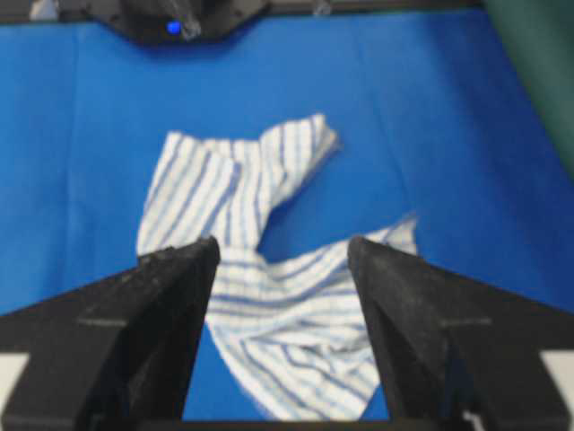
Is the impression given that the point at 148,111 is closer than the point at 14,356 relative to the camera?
No

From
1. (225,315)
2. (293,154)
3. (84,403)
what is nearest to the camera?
(84,403)

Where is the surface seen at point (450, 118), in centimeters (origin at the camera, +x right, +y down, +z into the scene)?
(15.2, -9.5, 53.1)

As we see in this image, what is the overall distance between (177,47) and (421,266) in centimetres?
49.8

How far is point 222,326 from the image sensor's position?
14.89 inches

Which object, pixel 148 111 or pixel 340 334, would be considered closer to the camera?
pixel 340 334

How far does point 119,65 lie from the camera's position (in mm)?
551

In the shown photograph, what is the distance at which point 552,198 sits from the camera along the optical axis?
485 millimetres

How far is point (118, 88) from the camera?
1.752ft

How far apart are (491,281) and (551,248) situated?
0.06 metres

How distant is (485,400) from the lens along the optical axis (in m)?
0.08

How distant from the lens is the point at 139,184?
1.552 ft

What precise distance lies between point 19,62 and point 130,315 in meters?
0.54

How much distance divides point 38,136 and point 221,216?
189mm

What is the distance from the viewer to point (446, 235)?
0.46 meters

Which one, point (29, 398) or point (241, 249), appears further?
point (241, 249)

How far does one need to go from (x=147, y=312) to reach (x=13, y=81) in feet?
1.69

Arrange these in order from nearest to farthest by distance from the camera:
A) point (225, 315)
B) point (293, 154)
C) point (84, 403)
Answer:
point (84, 403)
point (225, 315)
point (293, 154)

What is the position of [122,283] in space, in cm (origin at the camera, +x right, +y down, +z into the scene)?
(-3.0, 1.1, 10.9)

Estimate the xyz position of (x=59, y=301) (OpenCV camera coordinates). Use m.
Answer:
(-0.038, 0.013, 0.099)

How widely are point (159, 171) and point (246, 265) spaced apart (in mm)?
110

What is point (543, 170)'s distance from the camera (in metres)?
0.50

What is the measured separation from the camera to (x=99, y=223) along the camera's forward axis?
0.45m
